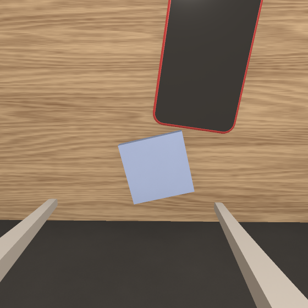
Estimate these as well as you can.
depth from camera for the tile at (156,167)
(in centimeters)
about 22.7 cm

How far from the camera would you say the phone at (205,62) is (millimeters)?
about 205 mm

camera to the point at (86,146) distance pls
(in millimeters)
about 231 mm

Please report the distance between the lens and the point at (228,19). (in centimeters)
about 19.7 cm

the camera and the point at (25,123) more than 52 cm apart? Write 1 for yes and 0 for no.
0

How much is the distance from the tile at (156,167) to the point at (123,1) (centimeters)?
about 13.7 cm

